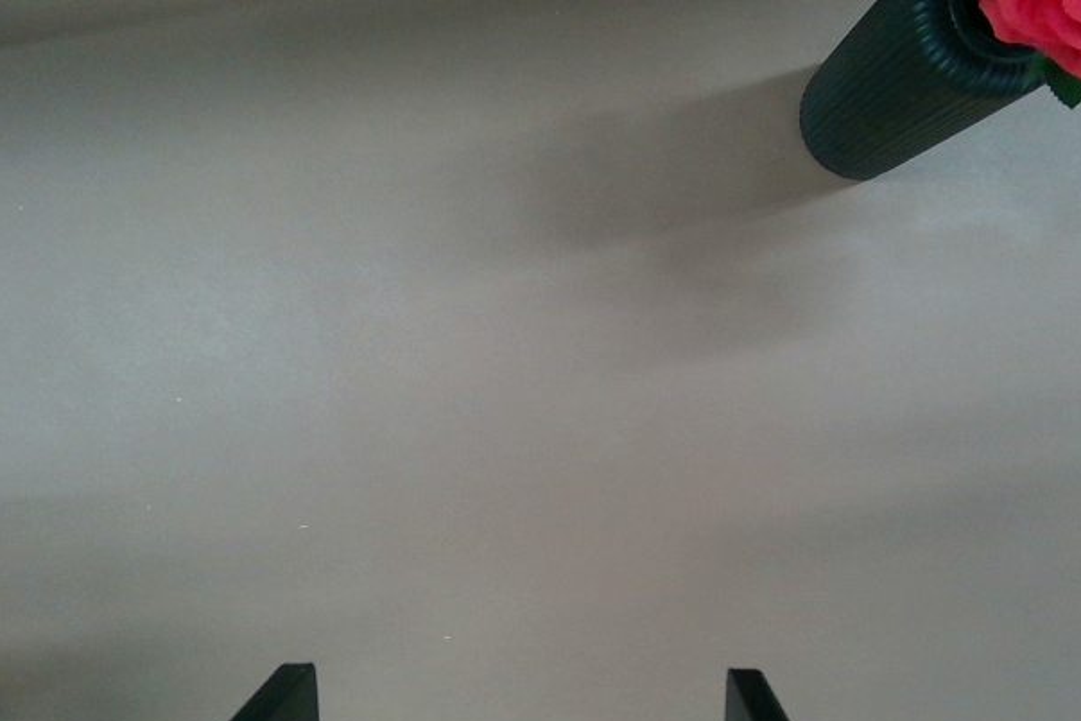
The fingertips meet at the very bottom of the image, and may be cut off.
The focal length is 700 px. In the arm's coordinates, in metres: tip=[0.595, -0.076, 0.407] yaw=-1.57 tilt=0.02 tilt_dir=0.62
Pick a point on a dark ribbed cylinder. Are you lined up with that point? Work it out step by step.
Dark ribbed cylinder: at (918, 72)
Going straight down, the gripper lands at: (563, 457)
Gap right in the picture ≈ 0.202 m
Gap up in the picture ≈ 0.232 m
Picture right, in the arm's axes = (cos(yaw), sin(yaw)) = (cos(-1.57), sin(-1.57)) = (0.001, -1.000)
Picture up, in the arm's axes = (-sin(yaw), cos(yaw)) = (1.000, 0.001)
Move = gap right × picture right + gap up × picture up = 0.202 × (0.001, -1.000) + 0.232 × (1.000, 0.001) = (0.232, -0.202) m
Goal = tip + move = (0.595, -0.076) + (0.232, -0.202) = (0.827, -0.278) m
Distance to move = √(0.232² + (-0.202)²) = 0.308 m
Lined up (within 0.02 m)? 0.308 ≥ 0.02, so no
